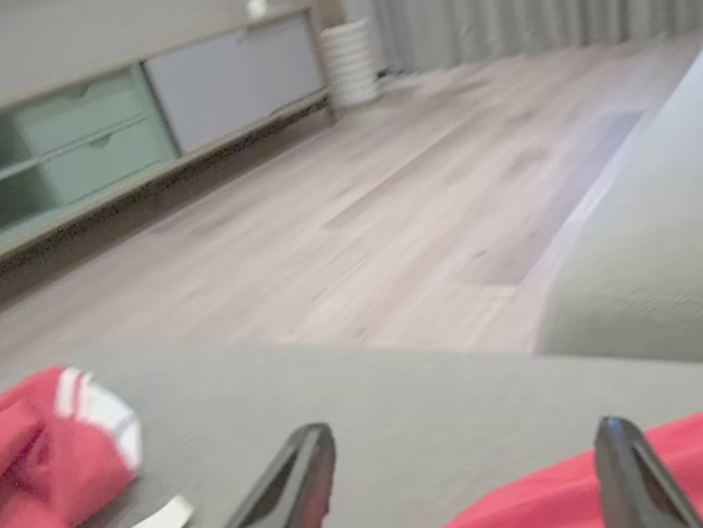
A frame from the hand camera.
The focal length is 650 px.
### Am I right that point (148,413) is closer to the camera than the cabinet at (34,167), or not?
yes

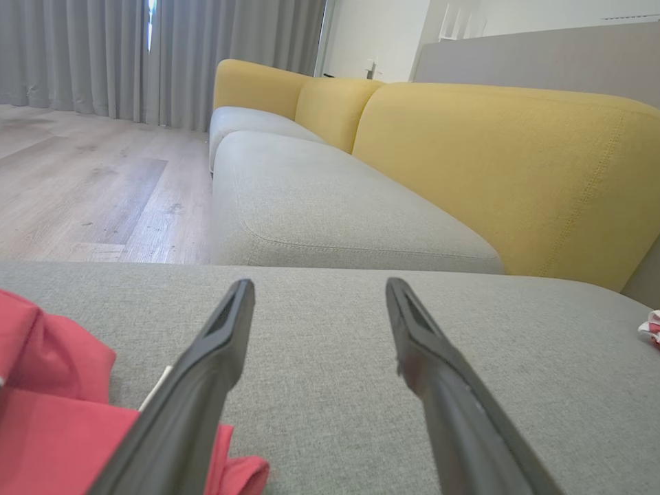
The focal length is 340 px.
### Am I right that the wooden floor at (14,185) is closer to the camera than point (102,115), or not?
yes

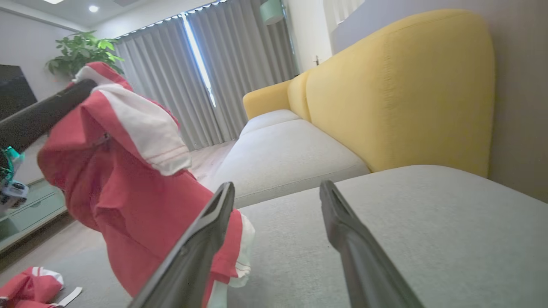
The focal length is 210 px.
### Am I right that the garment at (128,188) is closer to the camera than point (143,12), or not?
yes

